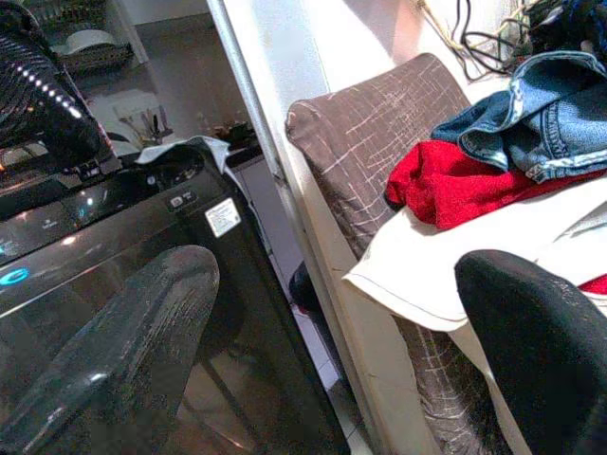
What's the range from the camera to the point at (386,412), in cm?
About 85.6 centimetres.
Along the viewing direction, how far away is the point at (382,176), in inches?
About 18.9 inches.
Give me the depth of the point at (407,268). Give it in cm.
About 36.7 centimetres.
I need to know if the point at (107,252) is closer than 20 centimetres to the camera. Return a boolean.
False
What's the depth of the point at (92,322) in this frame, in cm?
About 6.6 centimetres.
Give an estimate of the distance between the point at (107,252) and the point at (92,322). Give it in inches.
About 19.4 inches.
